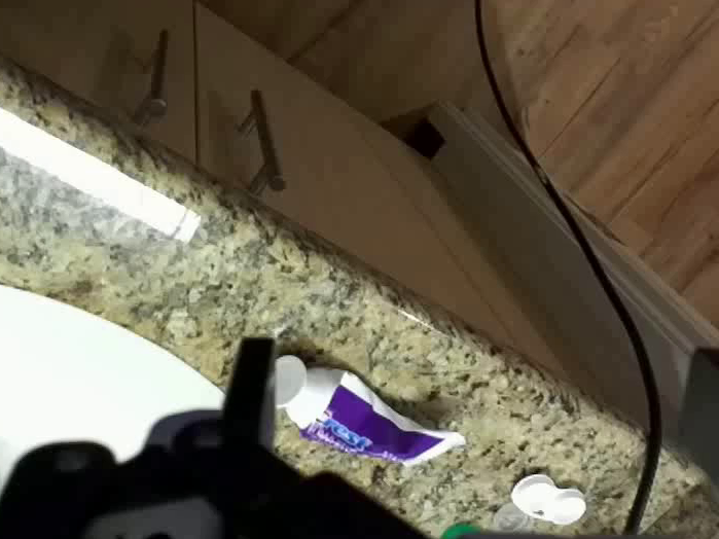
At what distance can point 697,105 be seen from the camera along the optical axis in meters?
1.46

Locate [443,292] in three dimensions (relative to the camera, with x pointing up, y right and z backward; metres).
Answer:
(-0.016, 0.056, -0.506)

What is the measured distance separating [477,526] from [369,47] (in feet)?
2.90

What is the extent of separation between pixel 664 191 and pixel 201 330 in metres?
1.33

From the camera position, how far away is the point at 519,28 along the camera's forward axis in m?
1.30

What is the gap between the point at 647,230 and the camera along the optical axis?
1585 mm

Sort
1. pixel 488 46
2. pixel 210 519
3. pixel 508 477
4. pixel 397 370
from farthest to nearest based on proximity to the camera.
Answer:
1. pixel 488 46
2. pixel 508 477
3. pixel 397 370
4. pixel 210 519

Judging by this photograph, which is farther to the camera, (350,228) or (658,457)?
(658,457)

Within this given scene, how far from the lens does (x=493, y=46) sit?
131.0 centimetres

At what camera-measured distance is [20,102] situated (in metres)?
0.36

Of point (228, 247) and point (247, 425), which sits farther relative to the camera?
point (228, 247)

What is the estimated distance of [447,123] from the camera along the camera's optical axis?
4.117 feet

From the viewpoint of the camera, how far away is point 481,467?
0.54 meters

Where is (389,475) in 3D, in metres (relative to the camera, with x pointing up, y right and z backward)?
(-0.145, 0.021, -0.526)

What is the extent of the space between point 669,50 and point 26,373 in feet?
4.14

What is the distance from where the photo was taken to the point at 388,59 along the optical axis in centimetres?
126.3

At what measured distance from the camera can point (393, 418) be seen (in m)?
0.48

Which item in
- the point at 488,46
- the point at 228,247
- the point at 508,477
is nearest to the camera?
the point at 228,247

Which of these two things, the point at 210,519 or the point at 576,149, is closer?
the point at 210,519

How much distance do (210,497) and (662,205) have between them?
1.60 metres

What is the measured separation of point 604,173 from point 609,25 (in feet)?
0.96

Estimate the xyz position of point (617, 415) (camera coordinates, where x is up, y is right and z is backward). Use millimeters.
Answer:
(-104, 184, -540)

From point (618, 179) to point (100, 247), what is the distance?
51.06 inches
